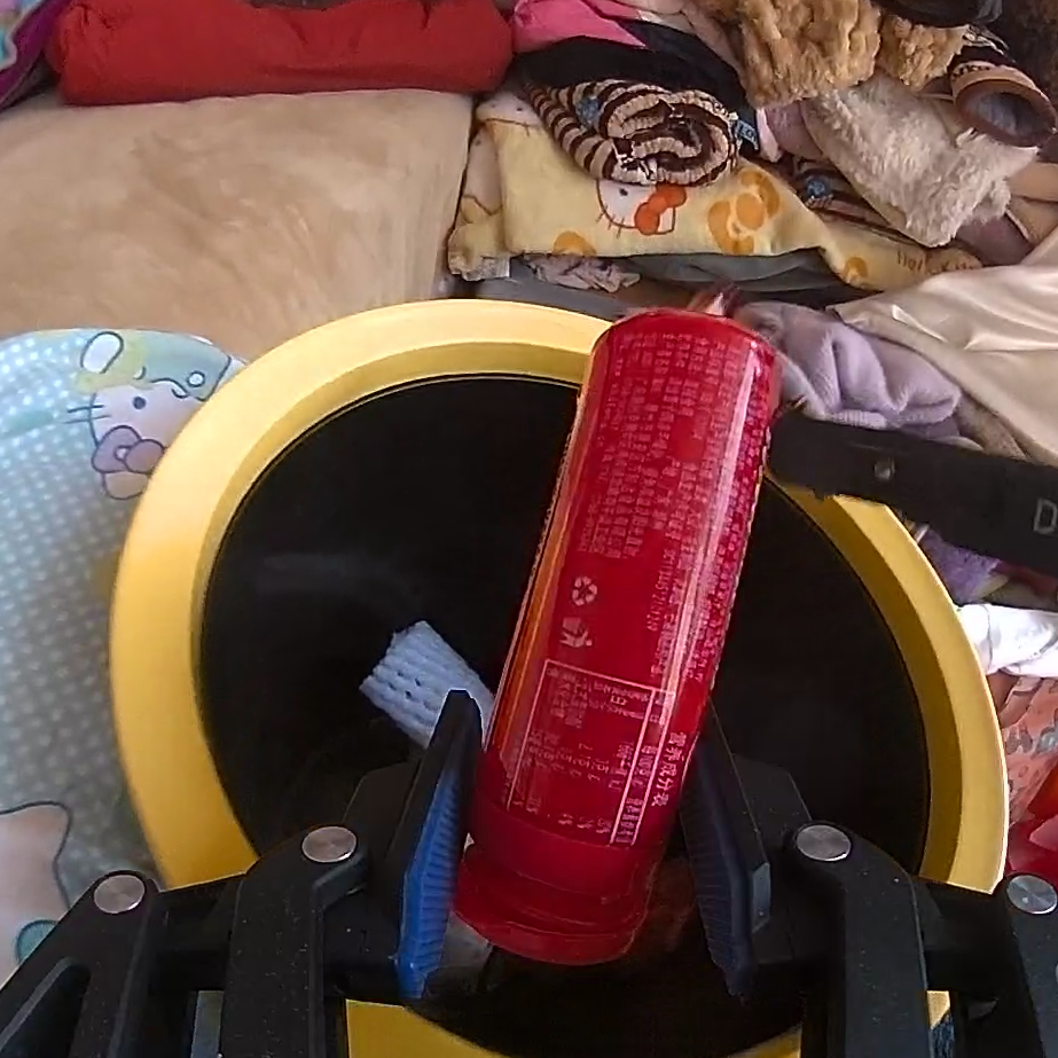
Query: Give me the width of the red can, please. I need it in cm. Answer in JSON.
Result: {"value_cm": 2.7}
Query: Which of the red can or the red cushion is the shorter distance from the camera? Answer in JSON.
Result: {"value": "red can"}
